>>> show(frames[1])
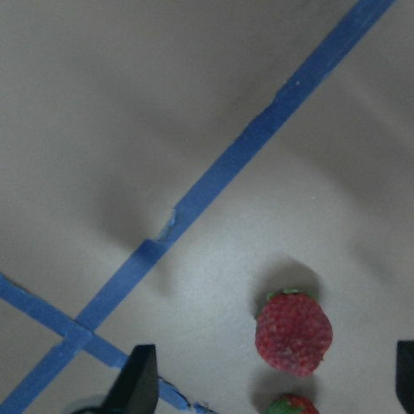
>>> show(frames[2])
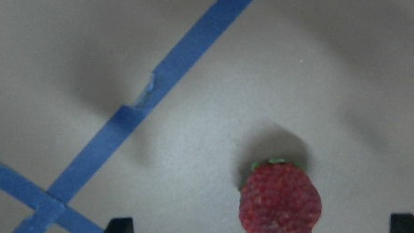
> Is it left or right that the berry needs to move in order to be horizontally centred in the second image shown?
Left.
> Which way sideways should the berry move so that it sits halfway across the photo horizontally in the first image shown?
Left.
